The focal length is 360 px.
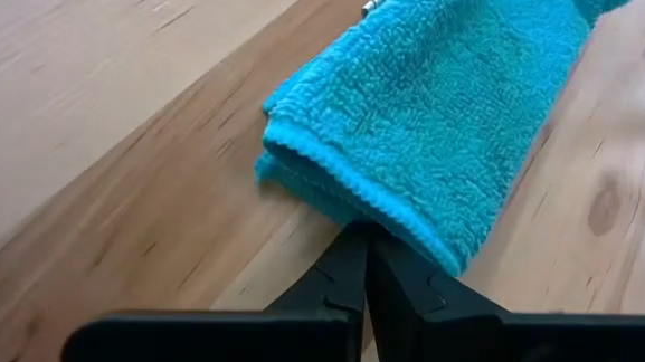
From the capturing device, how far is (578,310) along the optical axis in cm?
14.4

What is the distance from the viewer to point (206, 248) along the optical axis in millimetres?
93

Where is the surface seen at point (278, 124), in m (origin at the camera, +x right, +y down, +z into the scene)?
(-0.010, -0.013, 0.086)

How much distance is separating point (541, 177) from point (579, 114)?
0.140 ft

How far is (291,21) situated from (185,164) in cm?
5.3

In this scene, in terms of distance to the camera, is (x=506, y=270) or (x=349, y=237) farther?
(x=506, y=270)

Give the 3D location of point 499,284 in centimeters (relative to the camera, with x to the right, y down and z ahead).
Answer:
(6.4, 3.8, 12.9)

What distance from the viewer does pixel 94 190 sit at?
0.09 metres

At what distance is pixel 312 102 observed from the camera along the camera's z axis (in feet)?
0.29

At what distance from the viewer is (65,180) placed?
0.275 feet

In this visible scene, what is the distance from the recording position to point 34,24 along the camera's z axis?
85 mm

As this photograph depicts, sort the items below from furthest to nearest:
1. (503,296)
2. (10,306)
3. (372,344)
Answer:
(503,296) > (372,344) > (10,306)

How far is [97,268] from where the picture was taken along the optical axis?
0.277ft

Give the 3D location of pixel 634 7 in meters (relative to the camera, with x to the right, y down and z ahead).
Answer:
(0.172, -0.096, 0.190)

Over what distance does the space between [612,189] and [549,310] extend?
0.231 ft

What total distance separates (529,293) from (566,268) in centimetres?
2.4

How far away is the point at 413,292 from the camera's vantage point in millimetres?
64

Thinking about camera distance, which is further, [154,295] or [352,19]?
[352,19]

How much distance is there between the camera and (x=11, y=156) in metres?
0.08

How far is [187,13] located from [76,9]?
25 mm

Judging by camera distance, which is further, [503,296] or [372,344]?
[503,296]

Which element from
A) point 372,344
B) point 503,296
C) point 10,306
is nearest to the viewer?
point 10,306

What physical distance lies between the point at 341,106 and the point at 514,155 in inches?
2.52
